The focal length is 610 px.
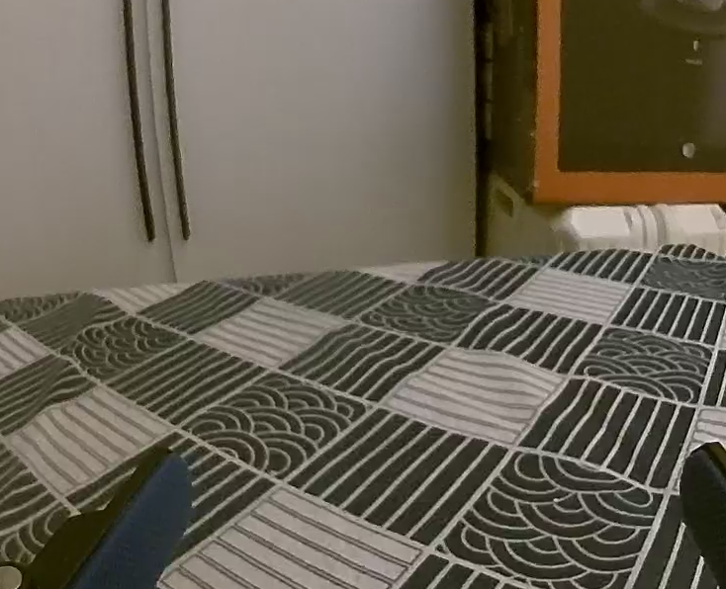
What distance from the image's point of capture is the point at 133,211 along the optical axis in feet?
3.079

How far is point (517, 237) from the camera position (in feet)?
2.773

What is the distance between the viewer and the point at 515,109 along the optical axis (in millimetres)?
750

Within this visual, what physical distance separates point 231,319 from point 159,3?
63.3 centimetres

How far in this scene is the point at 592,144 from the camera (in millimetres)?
677

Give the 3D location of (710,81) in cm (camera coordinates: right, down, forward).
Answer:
(42.8, -26.8, 63.8)

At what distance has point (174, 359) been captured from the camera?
0.374 m

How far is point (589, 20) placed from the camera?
61.4 centimetres

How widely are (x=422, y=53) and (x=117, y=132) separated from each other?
19.35 inches

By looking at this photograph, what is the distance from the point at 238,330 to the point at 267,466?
0.149 meters

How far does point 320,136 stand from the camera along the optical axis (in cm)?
91.1

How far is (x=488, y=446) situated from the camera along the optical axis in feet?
0.904

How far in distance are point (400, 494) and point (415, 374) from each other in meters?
0.100

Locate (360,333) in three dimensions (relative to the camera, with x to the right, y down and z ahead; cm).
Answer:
(-0.2, 2.5, 38.9)

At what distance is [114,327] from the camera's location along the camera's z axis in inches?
16.56

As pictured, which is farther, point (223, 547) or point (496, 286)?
point (496, 286)

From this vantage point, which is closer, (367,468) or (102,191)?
(367,468)

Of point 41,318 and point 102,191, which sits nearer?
point 41,318

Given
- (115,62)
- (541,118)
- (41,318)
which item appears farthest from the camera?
(115,62)

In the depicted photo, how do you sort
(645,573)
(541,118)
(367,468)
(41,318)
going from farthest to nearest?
(541,118) > (41,318) > (367,468) > (645,573)

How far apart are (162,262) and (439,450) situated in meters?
0.799

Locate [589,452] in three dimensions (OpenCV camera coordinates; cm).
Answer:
(10.4, 7.4, 26.2)

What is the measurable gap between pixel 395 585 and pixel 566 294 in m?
0.280
